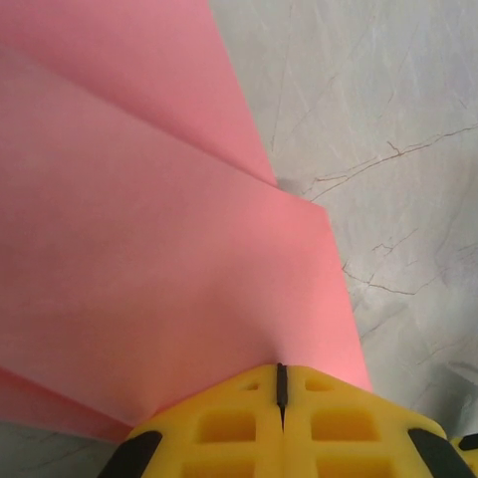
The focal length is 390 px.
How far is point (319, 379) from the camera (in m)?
0.081
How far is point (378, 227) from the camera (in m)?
0.116
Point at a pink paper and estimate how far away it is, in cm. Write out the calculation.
Pixel: (139, 273)
Endpoints: (71, 400), (198, 150)
Apparent size = √((198 − 71)² + (400 − 150)²) = 280 px
Actual size ≈ 4.6 cm
Depth = focal length × actual size ÷ apparent size = 390 × 4.6 ÷ 280 = 6.4 cm
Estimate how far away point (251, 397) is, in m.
0.074
